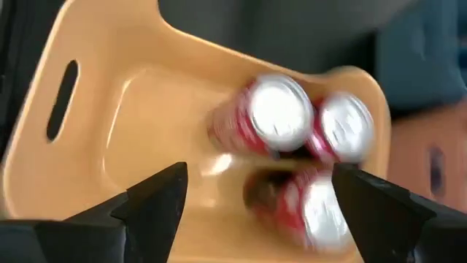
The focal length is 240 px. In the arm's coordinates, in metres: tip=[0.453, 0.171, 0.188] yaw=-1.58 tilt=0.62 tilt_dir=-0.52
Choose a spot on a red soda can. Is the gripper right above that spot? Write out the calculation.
Red soda can: at (258, 124)
Where the gripper would land: (195, 173)
Error right in the picture ≈ 0.022 m
Error up in the picture ≈ 0.034 m
Picture right, in the arm's axes = (cos(yaw), sin(yaw)) = (cos(-1.58), sin(-1.58)) = (-0.009, -1.000)
Picture up, in the arm's axes = (-sin(yaw), cos(yaw)) = (1.000, -0.009)
Move = error right × picture right + error up × picture up = 0.022 × (-0.009, -1.000) + 0.034 × (1.000, -0.009) = (0.034, -0.022) m
Goal = tip + move = (0.453, 0.171) + (0.034, -0.022) = (0.487, 0.149) m
Distance to move = √(0.034² + (-0.022)²) = 0.040 m
Lined up (within 0.02 m)? 0.040 ≥ 0.02, so no
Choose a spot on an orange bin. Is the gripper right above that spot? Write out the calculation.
Orange bin: at (157, 75)
Where the gripper would land: (195, 173)
Error right in the picture ≈ -0.048 m
Error up in the picture ≈ 0.108 m
Picture right, in the arm's axes = (cos(yaw), sin(yaw)) = (cos(-1.58), sin(-1.58)) = (-0.009, -1.000)
Picture up, in the arm's axes = (-sin(yaw), cos(yaw)) = (1.000, -0.009)
Move = error right × picture right + error up × picture up = -0.048 × (-0.009, -1.000) + 0.108 × (1.000, -0.009) = (0.108, 0.047) m
Goal = tip + move = (0.453, 0.171) + (0.108, 0.047) = (0.561, 0.218) m
Distance to move = √(0.108² + 0.047²) = 0.118 m
Lined up (within 0.02 m)? 0.118 ≥ 0.02, so no
